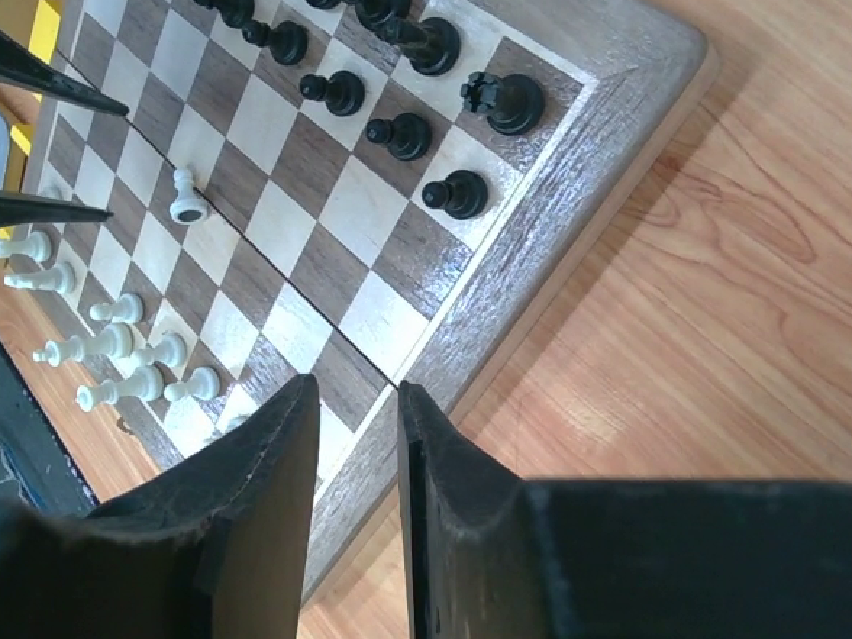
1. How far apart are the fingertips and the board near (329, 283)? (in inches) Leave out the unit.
4
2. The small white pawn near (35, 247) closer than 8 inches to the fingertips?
no
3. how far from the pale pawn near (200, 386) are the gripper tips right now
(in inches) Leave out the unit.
6
